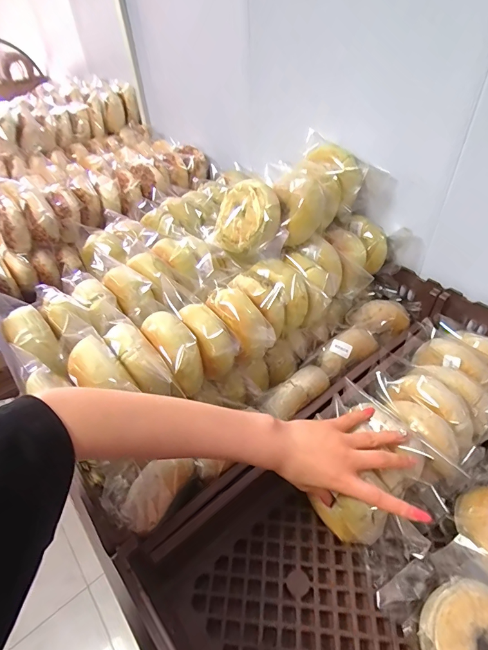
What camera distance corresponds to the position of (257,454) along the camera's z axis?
1.135 feet

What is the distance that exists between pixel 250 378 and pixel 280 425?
145 mm

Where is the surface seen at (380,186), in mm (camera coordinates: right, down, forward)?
(204, -208, 548)

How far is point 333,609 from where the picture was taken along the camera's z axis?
1.292ft

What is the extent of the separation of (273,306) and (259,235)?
101 mm

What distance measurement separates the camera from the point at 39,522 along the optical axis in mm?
261

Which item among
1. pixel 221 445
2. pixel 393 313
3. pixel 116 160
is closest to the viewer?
pixel 221 445

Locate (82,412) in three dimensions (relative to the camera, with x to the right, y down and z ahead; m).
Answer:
(-0.129, 0.070, 0.292)

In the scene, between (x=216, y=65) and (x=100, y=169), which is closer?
(x=100, y=169)

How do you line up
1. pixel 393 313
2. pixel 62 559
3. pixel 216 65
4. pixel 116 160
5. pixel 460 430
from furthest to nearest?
1. pixel 62 559
2. pixel 216 65
3. pixel 116 160
4. pixel 393 313
5. pixel 460 430

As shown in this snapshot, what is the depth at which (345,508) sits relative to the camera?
0.387 meters

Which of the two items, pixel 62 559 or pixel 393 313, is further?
pixel 62 559

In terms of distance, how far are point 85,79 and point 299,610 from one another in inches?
49.96

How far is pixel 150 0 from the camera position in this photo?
75.2 centimetres

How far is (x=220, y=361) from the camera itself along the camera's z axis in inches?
17.43

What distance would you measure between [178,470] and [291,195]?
0.371 metres

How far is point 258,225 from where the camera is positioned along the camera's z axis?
49.9cm

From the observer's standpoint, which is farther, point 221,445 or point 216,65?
point 216,65

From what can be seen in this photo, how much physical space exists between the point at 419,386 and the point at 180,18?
37.62 inches

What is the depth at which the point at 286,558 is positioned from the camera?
422 mm

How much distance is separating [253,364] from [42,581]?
49.46 inches

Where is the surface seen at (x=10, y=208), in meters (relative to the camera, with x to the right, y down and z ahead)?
(-0.439, -0.220, 0.689)

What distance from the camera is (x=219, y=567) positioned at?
16.52 inches
